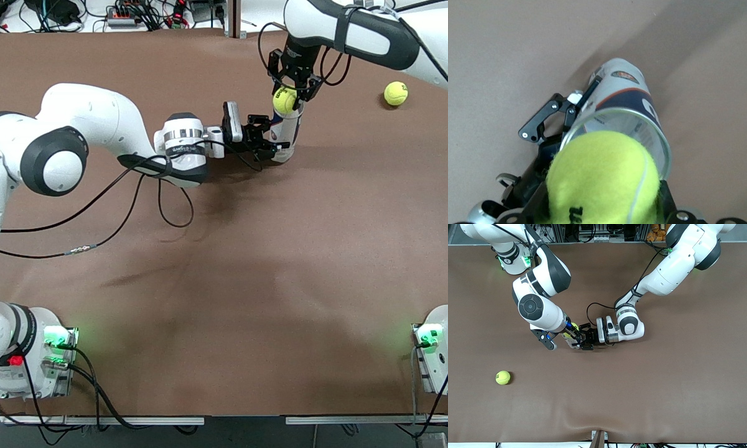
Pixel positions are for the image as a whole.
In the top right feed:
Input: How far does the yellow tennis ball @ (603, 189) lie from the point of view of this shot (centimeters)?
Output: 12.6
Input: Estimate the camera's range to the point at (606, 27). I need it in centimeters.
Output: 33.5
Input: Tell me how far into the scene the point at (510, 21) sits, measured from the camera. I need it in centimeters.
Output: 33.7
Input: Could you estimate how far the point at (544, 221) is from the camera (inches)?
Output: 5.5
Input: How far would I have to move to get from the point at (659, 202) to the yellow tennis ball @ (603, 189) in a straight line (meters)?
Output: 0.031
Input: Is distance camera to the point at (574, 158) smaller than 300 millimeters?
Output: Yes.
